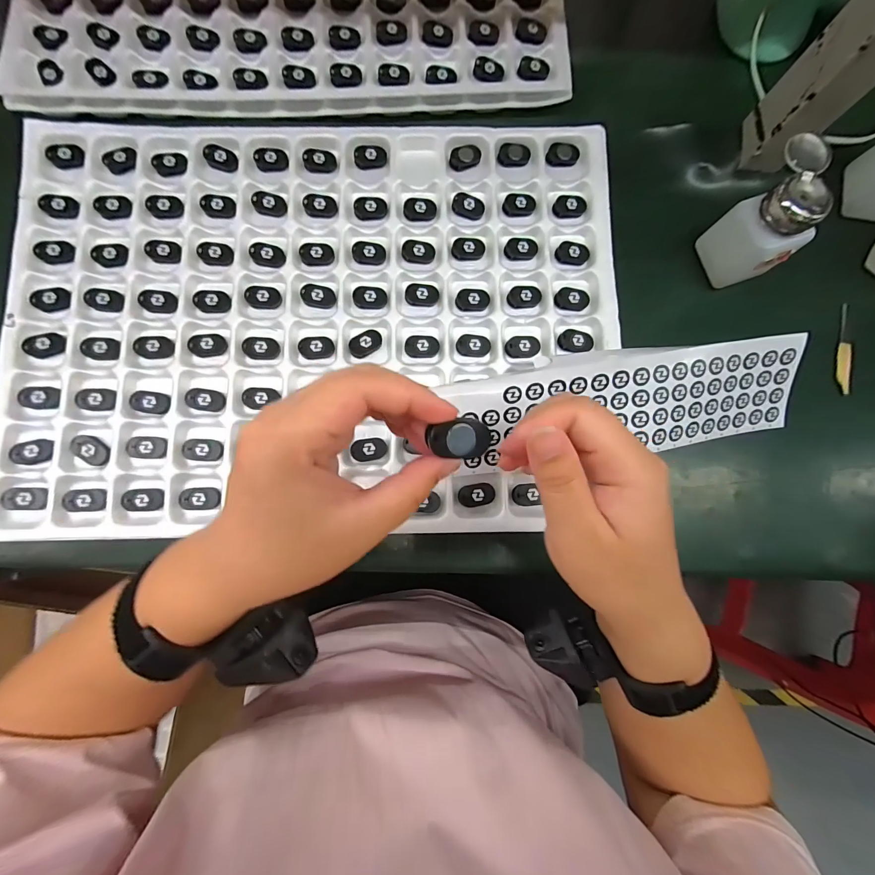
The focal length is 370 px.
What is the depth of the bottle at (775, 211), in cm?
30.8
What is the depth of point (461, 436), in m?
0.16
